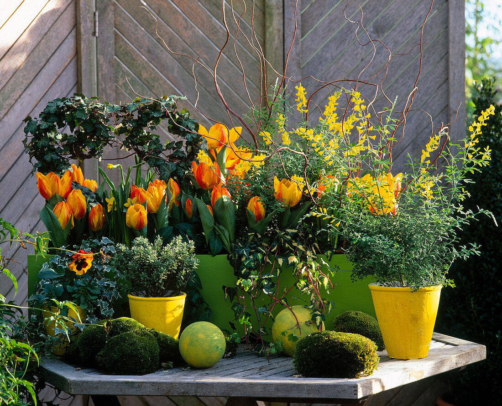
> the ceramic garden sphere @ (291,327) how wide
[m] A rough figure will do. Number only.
0.1
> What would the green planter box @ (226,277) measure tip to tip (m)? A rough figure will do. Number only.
0.8
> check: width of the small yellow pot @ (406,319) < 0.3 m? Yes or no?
yes
